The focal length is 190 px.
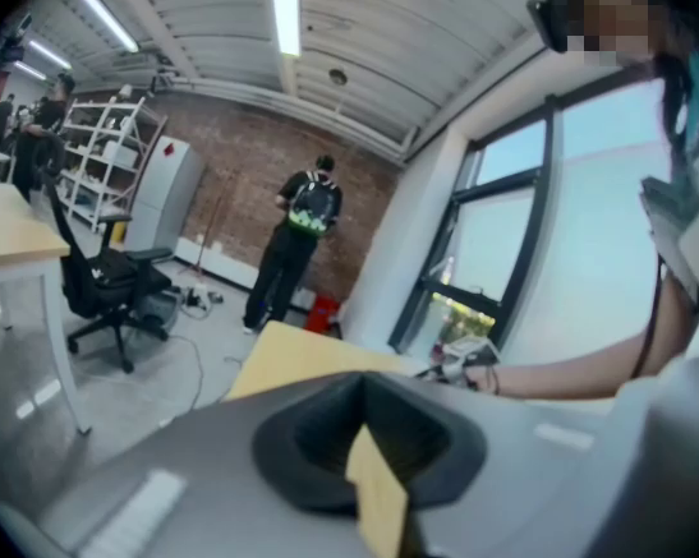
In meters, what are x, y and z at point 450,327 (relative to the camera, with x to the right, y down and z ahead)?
(0.785, 0.384, 1.368)

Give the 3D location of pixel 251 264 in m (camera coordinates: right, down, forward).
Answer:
(-1.389, -0.195, 2.568)

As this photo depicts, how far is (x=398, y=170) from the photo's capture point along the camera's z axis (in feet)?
8.67

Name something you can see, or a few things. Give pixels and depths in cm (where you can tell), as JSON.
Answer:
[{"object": "office chair", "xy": [110, 284]}, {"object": "standing person", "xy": [298, 235], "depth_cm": 160.9}]

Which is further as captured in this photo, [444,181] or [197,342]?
[444,181]

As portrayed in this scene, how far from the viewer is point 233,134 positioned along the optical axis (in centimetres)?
217.7

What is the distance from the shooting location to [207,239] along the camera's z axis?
239.1cm

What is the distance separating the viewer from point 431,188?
157.6 cm

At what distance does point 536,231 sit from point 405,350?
1463 millimetres

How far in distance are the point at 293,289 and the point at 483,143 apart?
7.788 feet

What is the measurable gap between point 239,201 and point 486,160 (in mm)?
2993

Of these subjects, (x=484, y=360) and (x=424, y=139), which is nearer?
(x=484, y=360)

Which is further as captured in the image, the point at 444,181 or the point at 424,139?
the point at 424,139

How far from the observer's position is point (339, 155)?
249.4 cm

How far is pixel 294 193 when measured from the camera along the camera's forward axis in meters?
1.52

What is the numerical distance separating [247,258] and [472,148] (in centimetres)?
305.6

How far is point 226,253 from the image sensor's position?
2.48 m

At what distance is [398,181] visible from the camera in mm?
2681
